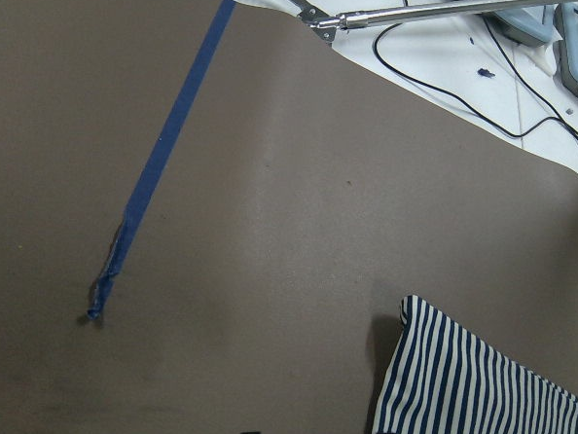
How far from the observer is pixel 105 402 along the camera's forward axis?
0.657 ft

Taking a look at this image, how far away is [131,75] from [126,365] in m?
0.171

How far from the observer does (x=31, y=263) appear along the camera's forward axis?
212mm

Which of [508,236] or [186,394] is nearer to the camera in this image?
[186,394]

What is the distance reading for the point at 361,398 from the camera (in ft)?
0.818

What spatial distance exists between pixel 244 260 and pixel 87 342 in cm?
8.9

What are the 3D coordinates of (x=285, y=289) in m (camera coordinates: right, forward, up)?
(-0.002, 0.258, -0.041)

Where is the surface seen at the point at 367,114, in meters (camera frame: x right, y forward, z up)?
(0.060, 0.347, 0.079)

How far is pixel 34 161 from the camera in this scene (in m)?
0.232

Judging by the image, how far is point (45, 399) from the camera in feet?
0.629

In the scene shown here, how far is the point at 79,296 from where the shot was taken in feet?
0.703

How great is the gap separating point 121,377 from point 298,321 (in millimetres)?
95

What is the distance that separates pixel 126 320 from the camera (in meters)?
0.218

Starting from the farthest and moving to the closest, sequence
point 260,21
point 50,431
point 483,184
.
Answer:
point 483,184 → point 260,21 → point 50,431

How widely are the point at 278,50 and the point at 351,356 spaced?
223 mm

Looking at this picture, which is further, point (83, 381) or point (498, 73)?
point (498, 73)

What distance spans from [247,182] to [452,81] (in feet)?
1.430

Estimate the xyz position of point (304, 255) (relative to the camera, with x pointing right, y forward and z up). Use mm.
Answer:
(9, 272, -23)

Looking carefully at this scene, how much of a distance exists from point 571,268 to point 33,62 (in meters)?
0.411

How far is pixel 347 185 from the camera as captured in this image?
309 millimetres

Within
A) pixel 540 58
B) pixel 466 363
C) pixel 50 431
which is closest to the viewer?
pixel 50 431

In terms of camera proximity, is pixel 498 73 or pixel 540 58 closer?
pixel 498 73

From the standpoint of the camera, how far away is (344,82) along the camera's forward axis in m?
0.352
